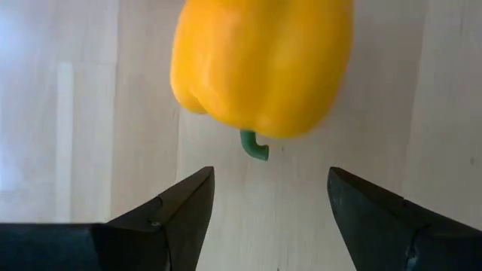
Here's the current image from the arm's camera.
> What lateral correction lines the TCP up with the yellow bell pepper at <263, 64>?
0.4 cm left, more or less.
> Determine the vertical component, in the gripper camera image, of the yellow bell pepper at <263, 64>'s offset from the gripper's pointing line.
About 5.1 cm up.
